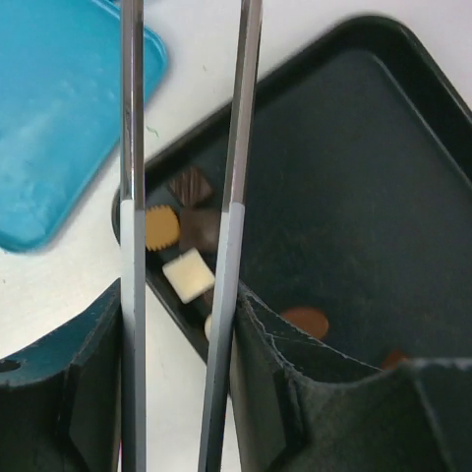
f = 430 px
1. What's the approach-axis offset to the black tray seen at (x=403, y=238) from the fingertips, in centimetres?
10.8cm
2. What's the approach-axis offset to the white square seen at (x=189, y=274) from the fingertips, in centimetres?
8.0cm
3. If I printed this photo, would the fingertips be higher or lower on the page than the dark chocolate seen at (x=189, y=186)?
lower
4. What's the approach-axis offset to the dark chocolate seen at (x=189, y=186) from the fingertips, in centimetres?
12.8cm
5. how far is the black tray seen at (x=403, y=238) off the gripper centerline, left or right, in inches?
right: 6.2in
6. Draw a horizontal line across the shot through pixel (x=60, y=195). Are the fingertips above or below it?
below
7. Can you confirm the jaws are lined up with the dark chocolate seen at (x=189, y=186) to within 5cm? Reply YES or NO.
NO
